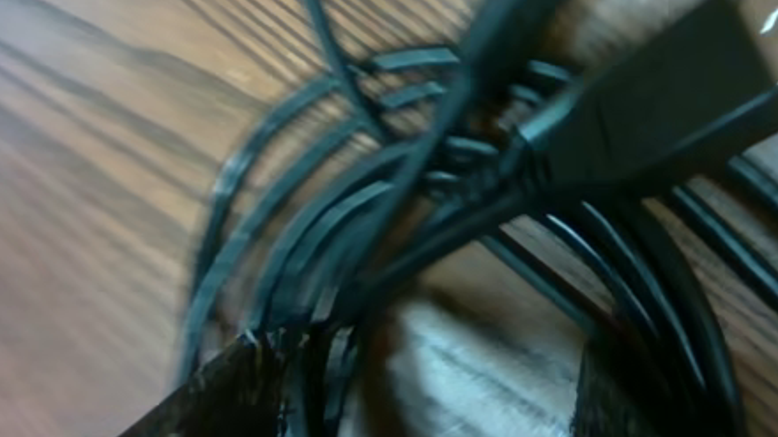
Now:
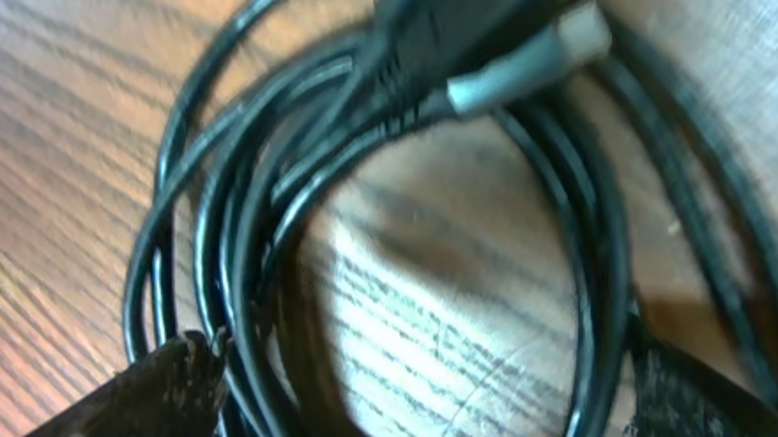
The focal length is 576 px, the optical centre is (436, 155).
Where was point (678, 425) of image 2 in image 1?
on the gripper
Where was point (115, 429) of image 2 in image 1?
on the gripper
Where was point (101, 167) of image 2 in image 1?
out of view
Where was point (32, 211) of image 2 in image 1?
out of view
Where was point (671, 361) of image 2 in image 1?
on the gripper
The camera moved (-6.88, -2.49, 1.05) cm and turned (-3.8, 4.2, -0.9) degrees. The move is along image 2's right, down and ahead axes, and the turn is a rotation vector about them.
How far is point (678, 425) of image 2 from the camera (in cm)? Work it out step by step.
Same point in image 1: it moves with the camera, so can't triangulate
Estimated depth ≈ 8.0 cm
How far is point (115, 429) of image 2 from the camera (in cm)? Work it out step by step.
Same point in image 1: it moves with the camera, so can't triangulate
Estimated depth ≈ 6.3 cm
